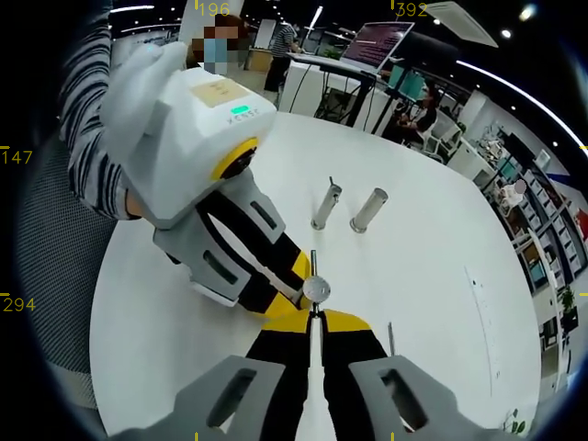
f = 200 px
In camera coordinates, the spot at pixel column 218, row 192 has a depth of 0.116 metres.
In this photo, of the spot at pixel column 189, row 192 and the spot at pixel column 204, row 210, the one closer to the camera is the spot at pixel column 189, row 192.
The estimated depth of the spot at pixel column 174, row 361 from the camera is 0.106 metres.
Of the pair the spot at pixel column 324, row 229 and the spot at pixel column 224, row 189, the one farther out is the spot at pixel column 324, row 229.
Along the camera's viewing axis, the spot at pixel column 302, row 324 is 0.090 metres out.
